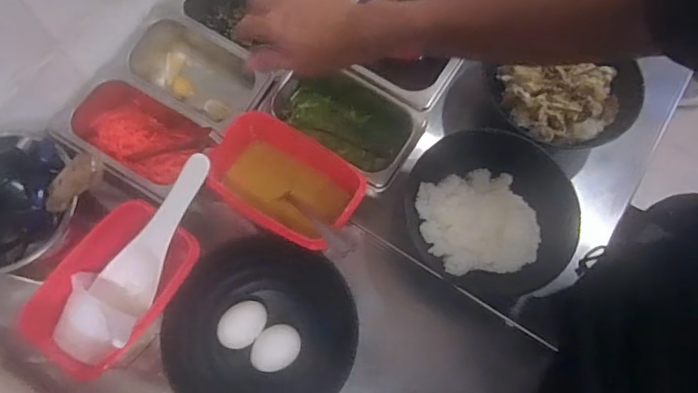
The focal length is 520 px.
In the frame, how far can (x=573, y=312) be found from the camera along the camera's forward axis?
0.580 m

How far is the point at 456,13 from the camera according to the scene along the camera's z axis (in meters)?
0.438

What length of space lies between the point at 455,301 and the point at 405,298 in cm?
5.7

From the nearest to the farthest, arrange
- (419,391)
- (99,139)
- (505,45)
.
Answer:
(505,45) < (419,391) < (99,139)

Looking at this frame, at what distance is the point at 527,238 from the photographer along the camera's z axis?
0.562 m

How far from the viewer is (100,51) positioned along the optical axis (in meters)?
0.590

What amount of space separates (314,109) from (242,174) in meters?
0.120

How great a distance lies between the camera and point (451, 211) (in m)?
0.568

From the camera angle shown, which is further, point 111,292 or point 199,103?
point 199,103

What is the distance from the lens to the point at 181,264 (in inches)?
20.09

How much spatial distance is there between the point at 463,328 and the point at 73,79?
1.699 feet

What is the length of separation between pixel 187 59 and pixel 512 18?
0.413 m

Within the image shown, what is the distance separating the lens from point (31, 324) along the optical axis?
0.483 m

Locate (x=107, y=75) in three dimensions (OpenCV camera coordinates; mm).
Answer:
(-276, -138, 596)

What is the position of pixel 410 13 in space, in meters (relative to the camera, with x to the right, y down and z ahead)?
(0.053, -0.158, 0.449)

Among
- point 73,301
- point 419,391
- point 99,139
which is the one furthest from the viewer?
point 99,139

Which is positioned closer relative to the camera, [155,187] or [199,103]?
[155,187]

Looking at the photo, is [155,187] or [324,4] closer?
[324,4]

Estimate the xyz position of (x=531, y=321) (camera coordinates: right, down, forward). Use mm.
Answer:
(205, 141, 586)

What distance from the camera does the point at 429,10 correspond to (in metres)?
0.444

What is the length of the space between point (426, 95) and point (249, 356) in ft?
1.121

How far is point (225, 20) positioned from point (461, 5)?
0.359 metres

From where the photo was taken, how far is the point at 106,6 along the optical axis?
562mm
